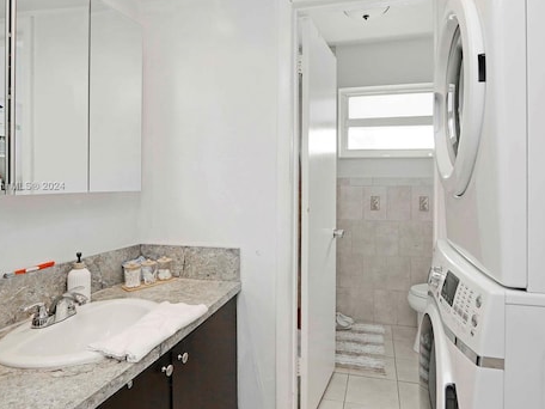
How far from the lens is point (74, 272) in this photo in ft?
5.33

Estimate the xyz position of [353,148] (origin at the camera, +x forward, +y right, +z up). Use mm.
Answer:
(3263, 718, 495)

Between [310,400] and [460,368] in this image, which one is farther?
[310,400]

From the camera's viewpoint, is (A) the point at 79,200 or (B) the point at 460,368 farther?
(A) the point at 79,200

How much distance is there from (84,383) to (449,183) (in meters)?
1.13

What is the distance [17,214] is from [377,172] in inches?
102

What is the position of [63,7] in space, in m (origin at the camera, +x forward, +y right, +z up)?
(1.42, -0.78, 0.74)

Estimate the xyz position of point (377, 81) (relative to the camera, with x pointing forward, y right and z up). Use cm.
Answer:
(319, 92, 108)

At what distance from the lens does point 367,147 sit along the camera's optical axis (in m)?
3.25

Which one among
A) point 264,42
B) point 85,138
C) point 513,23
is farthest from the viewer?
point 264,42

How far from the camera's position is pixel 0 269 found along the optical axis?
4.68 ft

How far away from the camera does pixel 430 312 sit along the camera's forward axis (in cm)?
120

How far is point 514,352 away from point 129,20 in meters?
1.91

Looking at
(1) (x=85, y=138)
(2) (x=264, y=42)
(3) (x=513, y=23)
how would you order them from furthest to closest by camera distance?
1. (2) (x=264, y=42)
2. (1) (x=85, y=138)
3. (3) (x=513, y=23)

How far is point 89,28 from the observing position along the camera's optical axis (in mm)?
1526

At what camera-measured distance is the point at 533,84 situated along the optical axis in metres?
0.77

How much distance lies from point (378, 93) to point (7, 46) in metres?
2.67

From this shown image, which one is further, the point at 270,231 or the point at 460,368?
the point at 270,231

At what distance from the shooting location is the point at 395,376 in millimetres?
2535

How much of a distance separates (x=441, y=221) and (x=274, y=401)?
1.19 meters

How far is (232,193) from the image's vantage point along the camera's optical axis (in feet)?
6.31

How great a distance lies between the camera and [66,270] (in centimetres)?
167

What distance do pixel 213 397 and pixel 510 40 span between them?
5.49 ft
